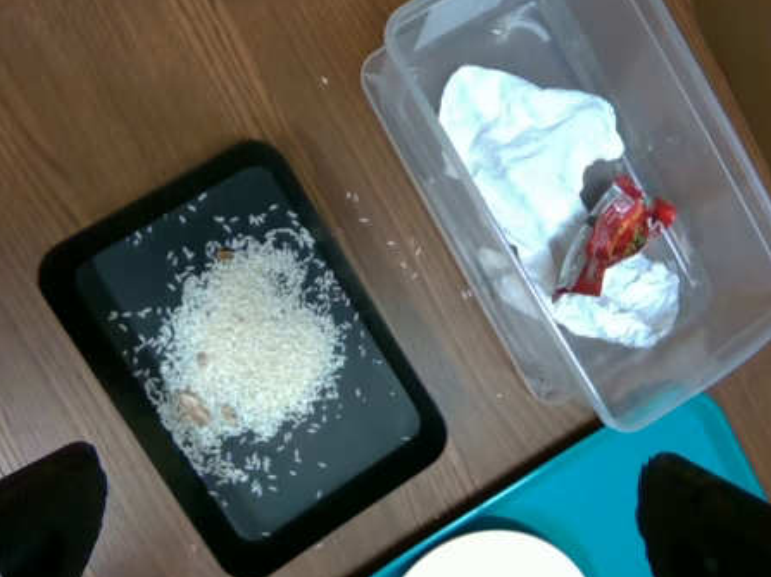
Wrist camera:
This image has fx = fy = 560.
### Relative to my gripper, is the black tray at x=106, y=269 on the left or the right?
left

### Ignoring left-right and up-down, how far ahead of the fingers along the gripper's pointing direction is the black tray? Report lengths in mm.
298 mm

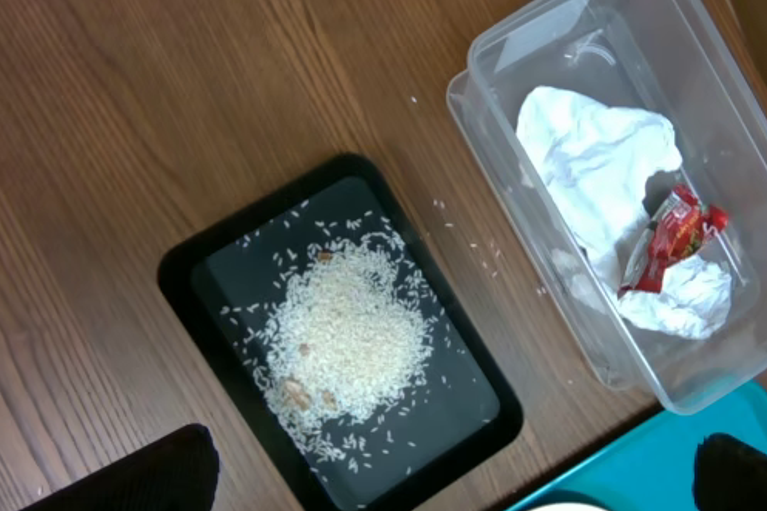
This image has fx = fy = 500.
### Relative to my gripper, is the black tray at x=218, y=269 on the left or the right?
left

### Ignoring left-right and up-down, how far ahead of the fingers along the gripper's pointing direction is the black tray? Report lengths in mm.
298 mm

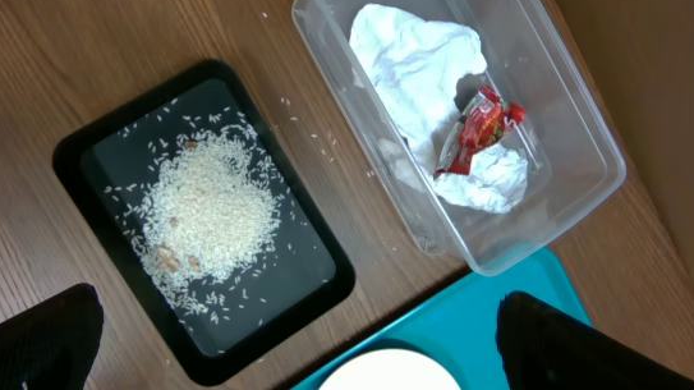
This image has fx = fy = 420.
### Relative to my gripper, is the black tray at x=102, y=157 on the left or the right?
left

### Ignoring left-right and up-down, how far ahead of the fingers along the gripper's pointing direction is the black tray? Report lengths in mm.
297 mm

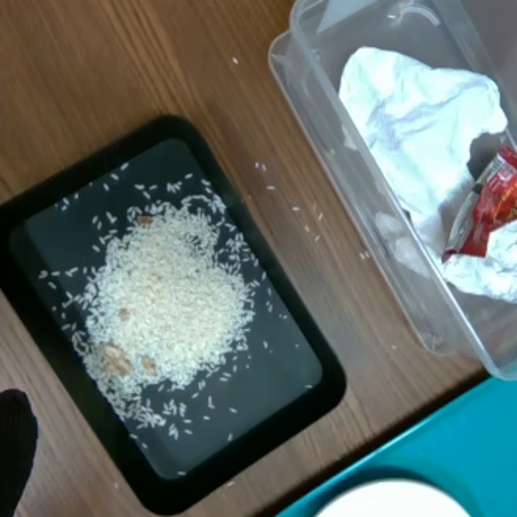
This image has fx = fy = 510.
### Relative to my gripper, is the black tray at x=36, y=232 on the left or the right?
left

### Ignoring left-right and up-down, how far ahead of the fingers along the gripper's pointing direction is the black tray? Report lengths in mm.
298 mm

